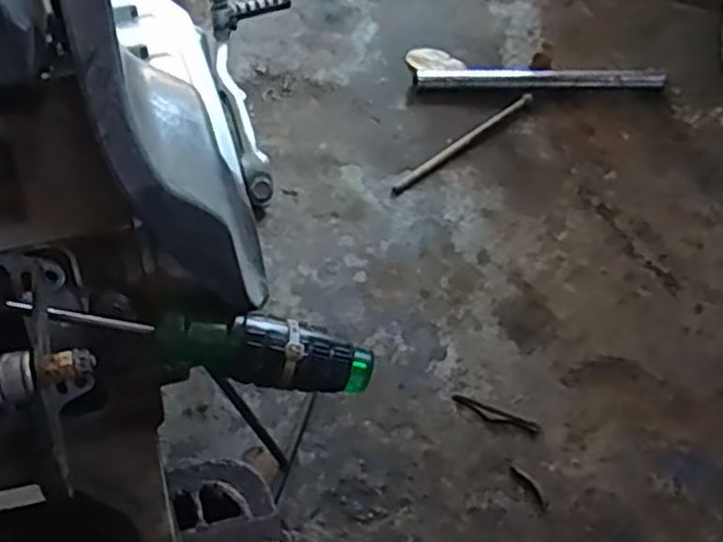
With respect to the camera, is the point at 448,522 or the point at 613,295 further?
the point at 613,295

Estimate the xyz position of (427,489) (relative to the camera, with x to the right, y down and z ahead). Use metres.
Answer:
(0.063, 0.220, 0.739)

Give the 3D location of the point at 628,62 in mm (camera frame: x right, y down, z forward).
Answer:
(363, -286, 1103)

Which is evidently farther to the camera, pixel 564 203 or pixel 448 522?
pixel 564 203

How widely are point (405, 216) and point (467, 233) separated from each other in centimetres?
7.7

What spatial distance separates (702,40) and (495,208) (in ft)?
1.396

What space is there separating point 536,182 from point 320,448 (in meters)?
0.454

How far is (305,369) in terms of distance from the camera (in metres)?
0.345

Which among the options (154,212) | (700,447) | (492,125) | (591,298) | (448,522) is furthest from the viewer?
(492,125)

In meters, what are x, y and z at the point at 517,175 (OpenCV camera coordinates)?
(0.192, -0.118, 0.979)

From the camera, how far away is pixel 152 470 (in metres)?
0.381

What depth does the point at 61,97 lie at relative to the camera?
0.341m

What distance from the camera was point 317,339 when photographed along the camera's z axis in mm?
352

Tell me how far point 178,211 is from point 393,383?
0.513 metres

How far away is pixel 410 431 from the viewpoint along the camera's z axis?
76.8 cm

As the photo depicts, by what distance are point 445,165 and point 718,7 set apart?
0.502m

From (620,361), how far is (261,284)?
1.969 feet

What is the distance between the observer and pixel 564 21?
1.138m

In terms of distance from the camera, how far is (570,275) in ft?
2.960

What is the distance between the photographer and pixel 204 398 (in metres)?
0.755

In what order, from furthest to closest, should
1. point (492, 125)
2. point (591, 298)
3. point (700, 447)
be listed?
point (492, 125), point (591, 298), point (700, 447)

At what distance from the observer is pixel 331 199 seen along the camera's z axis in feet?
3.047

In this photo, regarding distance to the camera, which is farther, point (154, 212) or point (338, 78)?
point (338, 78)
